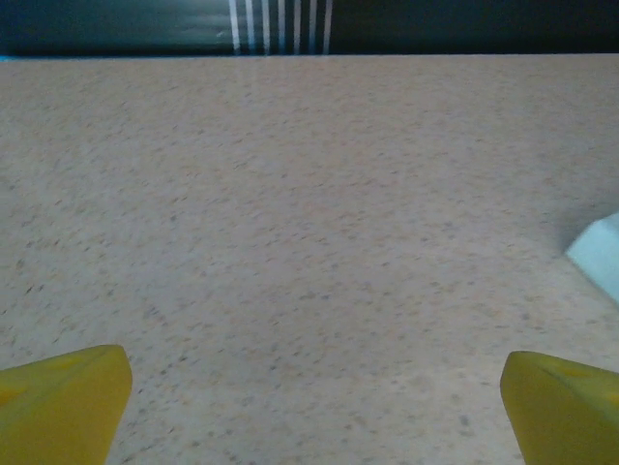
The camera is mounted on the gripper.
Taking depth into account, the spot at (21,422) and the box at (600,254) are 31 cm apart.
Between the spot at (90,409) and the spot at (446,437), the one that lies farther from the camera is the spot at (446,437).
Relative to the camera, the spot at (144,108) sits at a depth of 37 cm.
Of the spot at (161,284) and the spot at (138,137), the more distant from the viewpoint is the spot at (138,137).
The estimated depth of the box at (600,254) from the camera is 26 cm.
